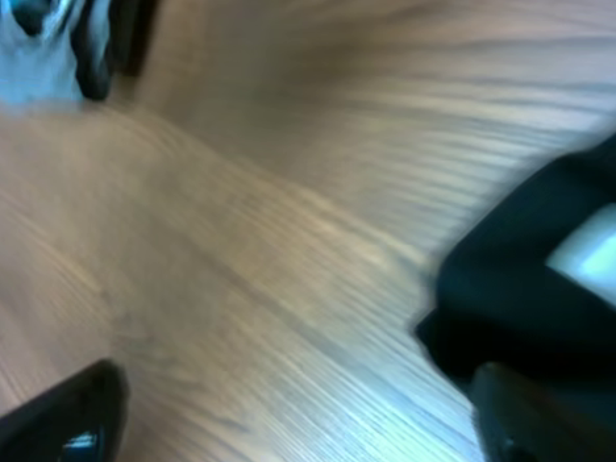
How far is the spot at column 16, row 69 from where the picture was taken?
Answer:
The camera is 12.1 in from the spot at column 16, row 69.
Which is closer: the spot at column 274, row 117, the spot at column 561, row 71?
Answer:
It looks like the spot at column 561, row 71 is nearer.
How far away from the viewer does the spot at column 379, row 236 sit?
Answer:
It's roughly 9.2 in from the lens.
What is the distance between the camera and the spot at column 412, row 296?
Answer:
It's 8.9 in away.
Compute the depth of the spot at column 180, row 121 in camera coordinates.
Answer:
Estimated at 12.5 in.
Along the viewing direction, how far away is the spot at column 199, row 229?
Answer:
It's about 12.2 in away.
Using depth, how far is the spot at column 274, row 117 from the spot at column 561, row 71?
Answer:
Around 6.2 in.
